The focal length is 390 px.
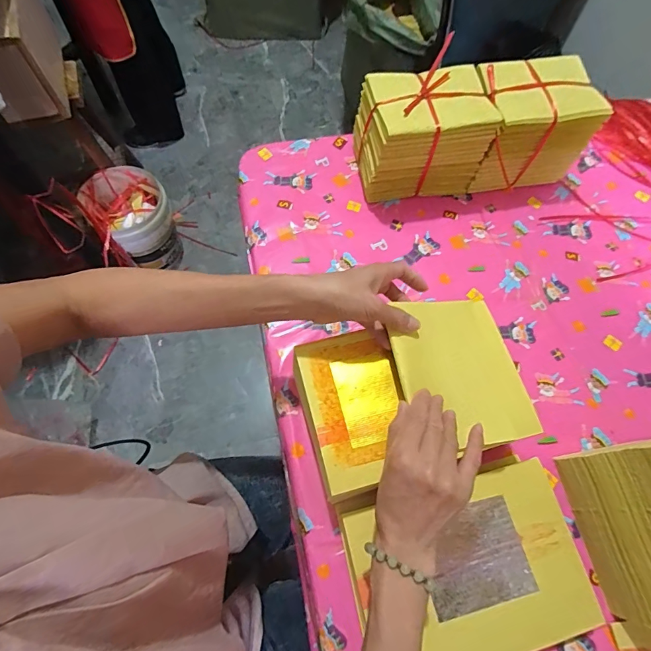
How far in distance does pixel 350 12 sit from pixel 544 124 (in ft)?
3.087

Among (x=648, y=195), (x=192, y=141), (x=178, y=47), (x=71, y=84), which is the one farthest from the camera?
(x=178, y=47)

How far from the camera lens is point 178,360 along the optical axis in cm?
126.6

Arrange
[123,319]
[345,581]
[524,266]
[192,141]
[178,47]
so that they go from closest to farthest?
[123,319]
[345,581]
[524,266]
[192,141]
[178,47]

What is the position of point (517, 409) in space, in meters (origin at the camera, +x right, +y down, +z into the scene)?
(0.200, 0.087, 0.410)

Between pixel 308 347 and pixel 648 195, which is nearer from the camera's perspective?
pixel 308 347

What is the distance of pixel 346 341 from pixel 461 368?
0.125 m

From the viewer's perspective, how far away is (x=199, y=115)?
1.659 meters

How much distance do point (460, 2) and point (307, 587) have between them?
1.279m

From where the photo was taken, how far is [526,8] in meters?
1.009

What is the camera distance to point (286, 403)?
0.489 m

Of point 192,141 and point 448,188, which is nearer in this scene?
point 448,188

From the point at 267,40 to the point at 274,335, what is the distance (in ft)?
6.033

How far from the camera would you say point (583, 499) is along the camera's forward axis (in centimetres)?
44.3

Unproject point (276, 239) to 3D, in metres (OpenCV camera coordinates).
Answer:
(-0.072, -0.127, 0.578)

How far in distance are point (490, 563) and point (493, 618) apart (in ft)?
0.152

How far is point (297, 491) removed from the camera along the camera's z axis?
0.454 m

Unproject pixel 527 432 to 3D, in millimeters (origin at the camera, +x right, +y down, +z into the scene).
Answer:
(205, 109, 401)

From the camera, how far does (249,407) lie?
1.236 metres

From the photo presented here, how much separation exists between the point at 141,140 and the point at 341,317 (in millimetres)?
1554

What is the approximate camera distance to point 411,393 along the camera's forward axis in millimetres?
389

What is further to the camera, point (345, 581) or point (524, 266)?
point (524, 266)

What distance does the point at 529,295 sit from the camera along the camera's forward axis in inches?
22.50
